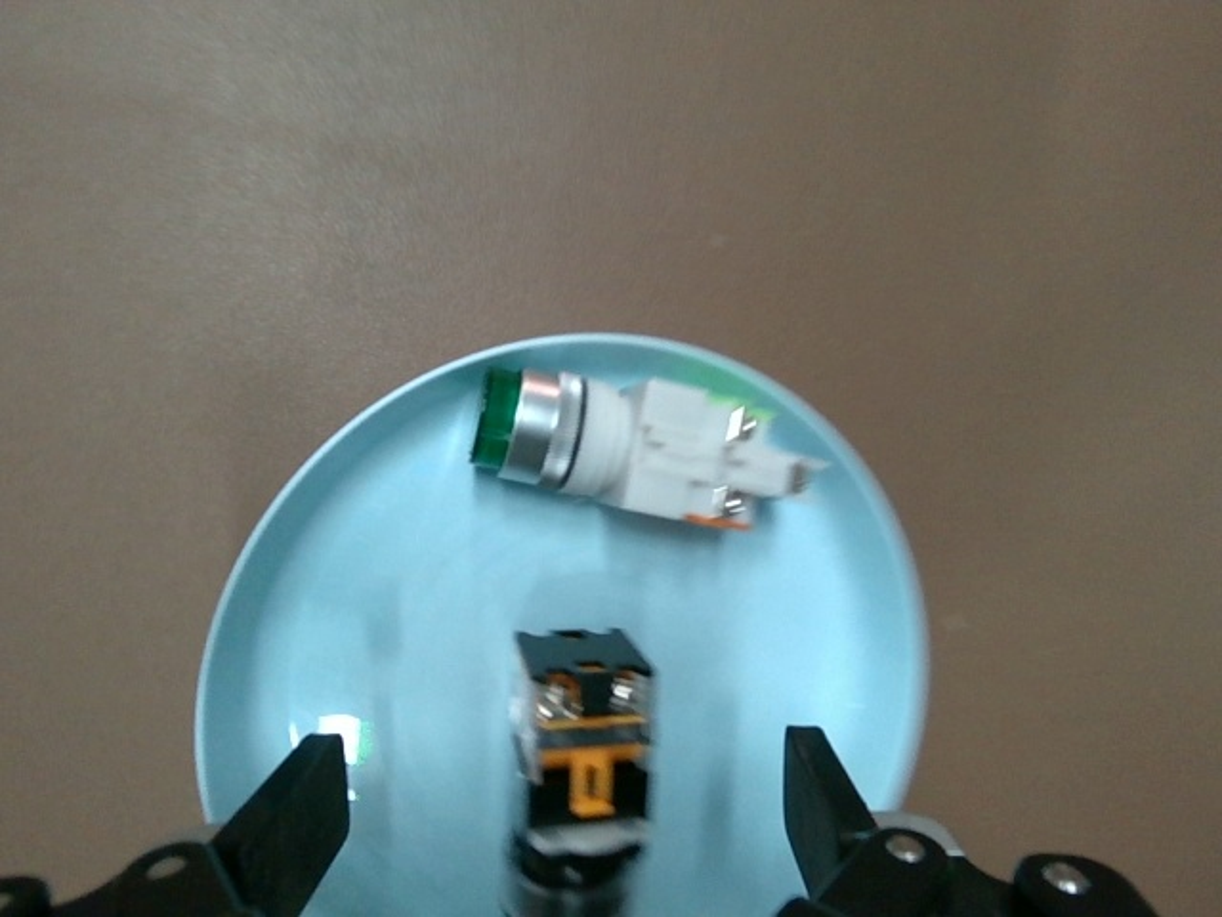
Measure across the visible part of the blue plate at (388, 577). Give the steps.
Actual size ≈ 18.2 cm
Edge pixels: (212, 625), (923, 625)
Size in the image = 923 − 212 = 711 px
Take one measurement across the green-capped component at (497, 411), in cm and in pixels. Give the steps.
Actual size ≈ 2.3 cm
Edge pixels: (488, 466), (505, 368)
Size in the image = √((505 − 488)² + (466 − 368)²) = 99 px
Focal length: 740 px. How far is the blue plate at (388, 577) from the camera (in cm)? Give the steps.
Distance = focal length × actual size ÷ size in the image = 740 × 18.2 ÷ 711 = 18.9 cm
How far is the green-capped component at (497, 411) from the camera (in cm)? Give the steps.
Distance = focal length × actual size ÷ size in the image = 740 × 2.3 ÷ 99 = 17.2 cm
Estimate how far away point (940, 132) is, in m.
0.22
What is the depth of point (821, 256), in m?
0.21
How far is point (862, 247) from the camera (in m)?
0.22
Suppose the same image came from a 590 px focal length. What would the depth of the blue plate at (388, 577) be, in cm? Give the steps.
Distance = focal length × actual size ÷ size in the image = 590 × 18.2 ÷ 711 = 15.1 cm
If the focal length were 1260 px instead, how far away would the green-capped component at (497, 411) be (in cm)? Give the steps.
Distance = focal length × actual size ÷ size in the image = 1260 × 2.3 ÷ 99 = 29.3 cm
